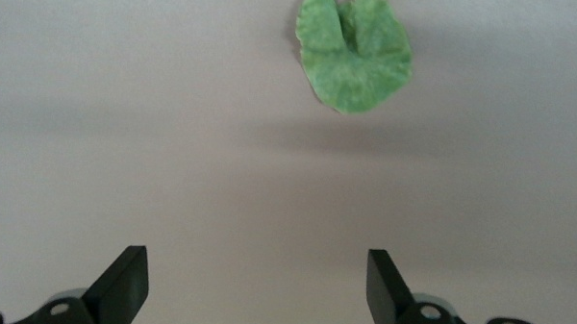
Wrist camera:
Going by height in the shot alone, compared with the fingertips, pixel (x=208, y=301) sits lower.
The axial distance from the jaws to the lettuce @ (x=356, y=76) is 21 centimetres.
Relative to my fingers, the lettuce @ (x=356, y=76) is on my right.
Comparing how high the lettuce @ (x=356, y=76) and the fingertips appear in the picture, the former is higher.
